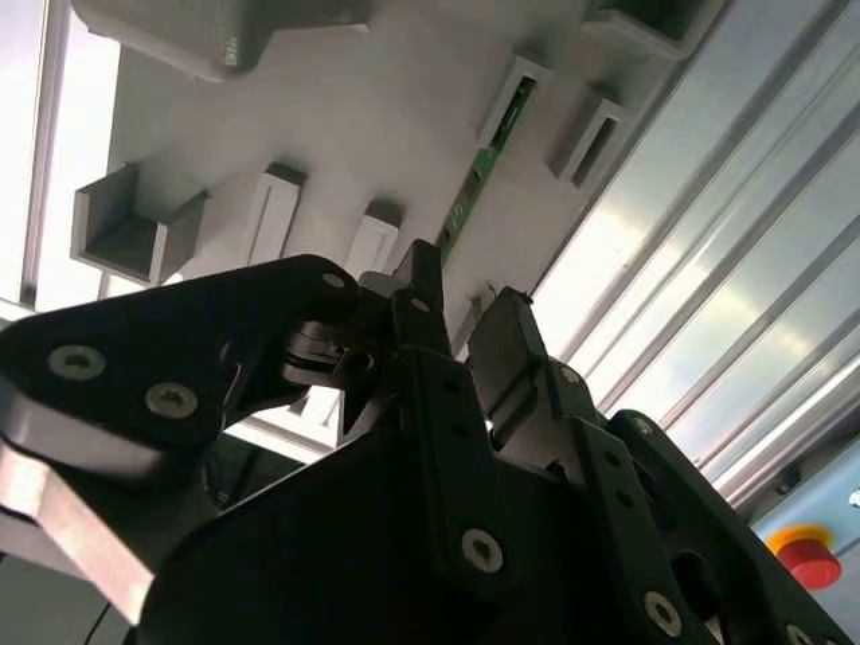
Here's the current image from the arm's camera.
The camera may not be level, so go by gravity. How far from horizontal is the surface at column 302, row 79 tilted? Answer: 0 degrees
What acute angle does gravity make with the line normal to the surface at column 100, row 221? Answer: 87 degrees
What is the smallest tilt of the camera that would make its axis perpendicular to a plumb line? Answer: 59 degrees
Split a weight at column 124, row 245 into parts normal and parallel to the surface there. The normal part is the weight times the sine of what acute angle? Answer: 8 degrees
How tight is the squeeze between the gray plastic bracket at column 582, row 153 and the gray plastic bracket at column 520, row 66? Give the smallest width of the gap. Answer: 2 cm
